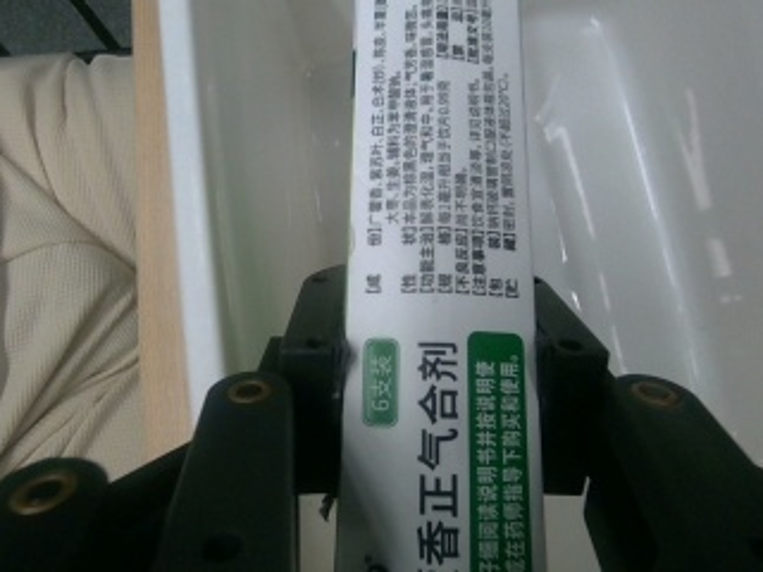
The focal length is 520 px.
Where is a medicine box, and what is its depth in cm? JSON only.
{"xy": [437, 239], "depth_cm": 8.1}
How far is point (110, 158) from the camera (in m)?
0.312
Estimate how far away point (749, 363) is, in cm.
21.8
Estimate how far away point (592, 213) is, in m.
0.234
